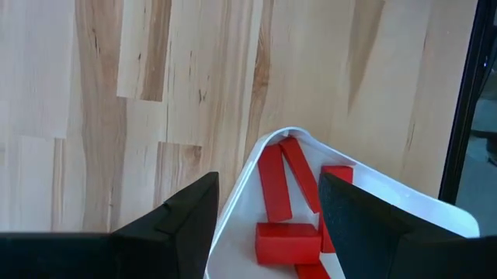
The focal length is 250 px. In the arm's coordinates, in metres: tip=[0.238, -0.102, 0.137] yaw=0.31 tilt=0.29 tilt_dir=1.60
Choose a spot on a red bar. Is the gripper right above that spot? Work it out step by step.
Red bar: at (287, 241)
Spot straight below the gripper: (248, 149)
Error right in the image ~ 0.036 m
Error up in the image ~ -0.088 m
Image right, in the arm's axes = (cos(yaw), sin(yaw)) = (cos(0.31), sin(0.31)) = (0.952, 0.305)
Image up, in the arm's axes = (-sin(yaw), cos(yaw)) = (-0.305, 0.952)
Move = error right * image right + error up * image up = 0.036 * (0.952, 0.305) + (-0.088) * (-0.305, 0.952) = (0.061, -0.073) m
New position = tip + move = (0.238, -0.102) + (0.061, -0.073) = (0.299, -0.175) m
Length of the move = sqrt(0.061**2 + (-0.073)**2) = 0.095 m
Lined up (within 0.02 m)? 0.095 >= 0.02, so no
